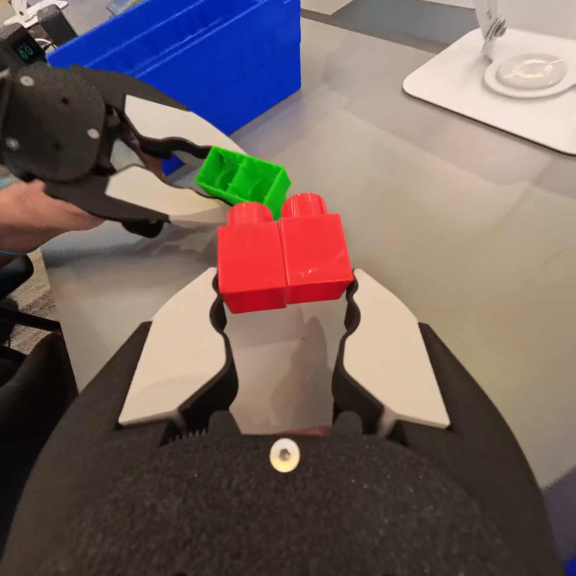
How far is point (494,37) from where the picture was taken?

Approx. 29.4 centimeters.

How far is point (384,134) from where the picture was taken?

Approx. 28.6 centimeters.

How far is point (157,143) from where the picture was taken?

Approx. 17.6 centimeters.

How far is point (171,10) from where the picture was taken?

Approx. 36.2 centimeters.

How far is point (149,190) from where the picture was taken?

Approx. 17.0 centimeters.

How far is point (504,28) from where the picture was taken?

Approx. 28.4 centimeters.

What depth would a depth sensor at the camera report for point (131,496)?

Approx. 4.3 centimeters.

